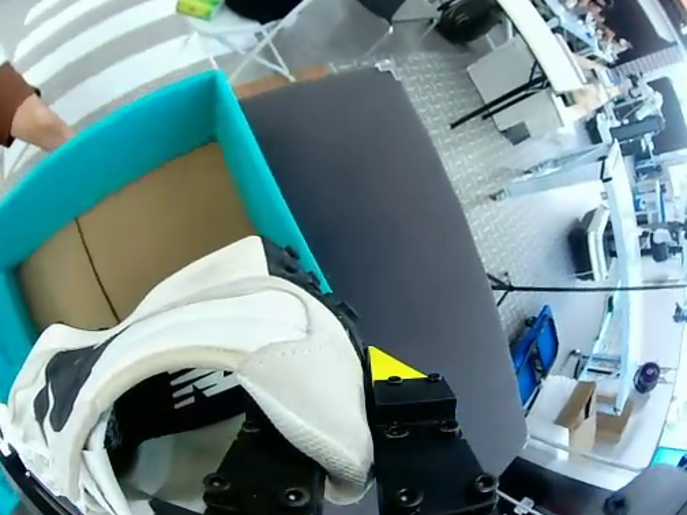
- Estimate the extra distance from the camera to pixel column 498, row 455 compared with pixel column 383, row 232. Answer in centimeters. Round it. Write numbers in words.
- eleven centimetres
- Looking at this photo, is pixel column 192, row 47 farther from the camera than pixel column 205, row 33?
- yes
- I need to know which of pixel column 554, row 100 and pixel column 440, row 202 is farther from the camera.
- pixel column 554, row 100
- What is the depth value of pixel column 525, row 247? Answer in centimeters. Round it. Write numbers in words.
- one hundred seventy centimetres
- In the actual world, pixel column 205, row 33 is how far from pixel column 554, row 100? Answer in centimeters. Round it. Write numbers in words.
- one hundred eighty-four centimetres
